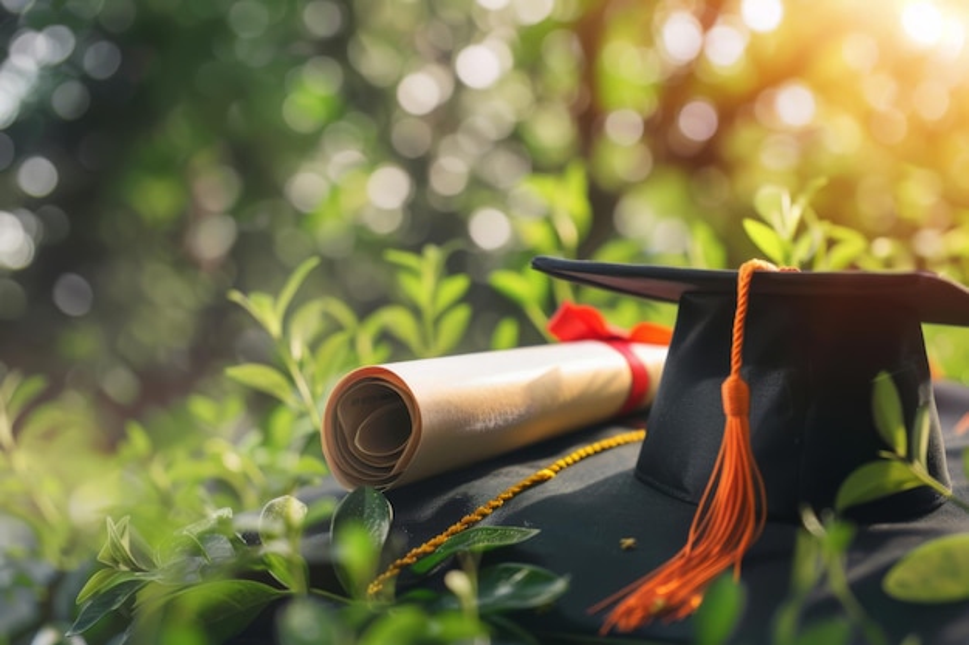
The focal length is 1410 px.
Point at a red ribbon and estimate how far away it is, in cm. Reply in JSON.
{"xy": [615, 339], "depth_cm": 101.0}
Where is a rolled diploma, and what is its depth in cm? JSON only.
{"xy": [471, 409], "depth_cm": 78.2}
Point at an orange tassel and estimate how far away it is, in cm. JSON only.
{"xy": [715, 508], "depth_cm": 70.5}
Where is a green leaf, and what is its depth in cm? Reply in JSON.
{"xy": [474, 543], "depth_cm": 66.7}
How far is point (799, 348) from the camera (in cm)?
73.4
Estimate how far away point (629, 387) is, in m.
0.965
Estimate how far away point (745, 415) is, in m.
0.721
